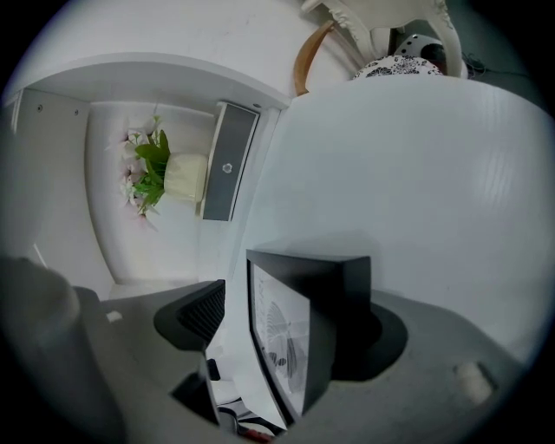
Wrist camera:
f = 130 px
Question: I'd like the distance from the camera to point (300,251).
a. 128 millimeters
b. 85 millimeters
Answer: a. 128 millimeters

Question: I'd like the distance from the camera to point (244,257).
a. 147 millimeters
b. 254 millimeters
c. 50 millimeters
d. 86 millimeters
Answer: b. 254 millimeters

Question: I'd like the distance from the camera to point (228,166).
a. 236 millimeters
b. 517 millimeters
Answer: a. 236 millimeters

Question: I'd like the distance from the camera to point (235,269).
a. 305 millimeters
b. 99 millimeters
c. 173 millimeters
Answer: a. 305 millimeters

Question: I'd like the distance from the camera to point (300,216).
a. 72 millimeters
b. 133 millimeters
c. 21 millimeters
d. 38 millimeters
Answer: b. 133 millimeters

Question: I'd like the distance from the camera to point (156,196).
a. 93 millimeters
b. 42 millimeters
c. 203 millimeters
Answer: c. 203 millimeters

